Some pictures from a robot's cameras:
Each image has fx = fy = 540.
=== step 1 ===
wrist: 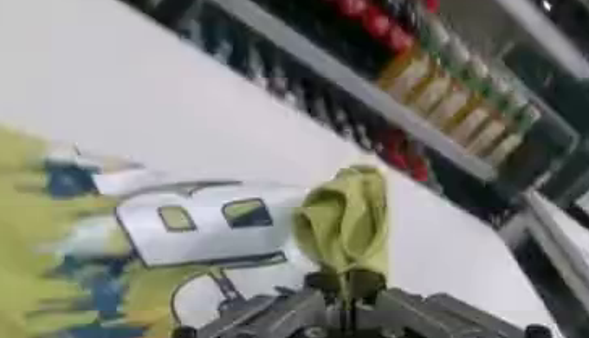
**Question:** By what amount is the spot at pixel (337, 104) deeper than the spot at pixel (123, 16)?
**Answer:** around 0.931m

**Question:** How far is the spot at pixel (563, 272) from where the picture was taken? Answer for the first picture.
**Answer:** around 1.129m

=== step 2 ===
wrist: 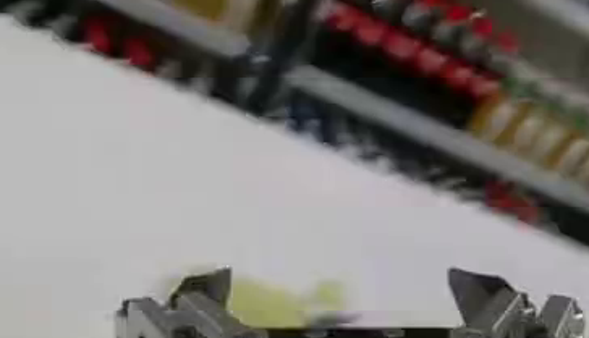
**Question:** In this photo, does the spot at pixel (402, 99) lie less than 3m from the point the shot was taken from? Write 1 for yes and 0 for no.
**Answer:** 1

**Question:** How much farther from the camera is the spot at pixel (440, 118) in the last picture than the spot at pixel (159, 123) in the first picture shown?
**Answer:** 0.767m

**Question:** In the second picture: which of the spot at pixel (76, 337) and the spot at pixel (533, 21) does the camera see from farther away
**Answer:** the spot at pixel (533, 21)

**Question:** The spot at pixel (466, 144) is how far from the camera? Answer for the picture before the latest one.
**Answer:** around 1.333m

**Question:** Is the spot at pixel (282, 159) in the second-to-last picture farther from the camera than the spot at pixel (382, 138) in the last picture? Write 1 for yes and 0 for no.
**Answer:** 0

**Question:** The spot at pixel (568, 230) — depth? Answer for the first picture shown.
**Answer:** around 1.212m

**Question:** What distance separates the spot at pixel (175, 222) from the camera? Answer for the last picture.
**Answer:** around 0.349m

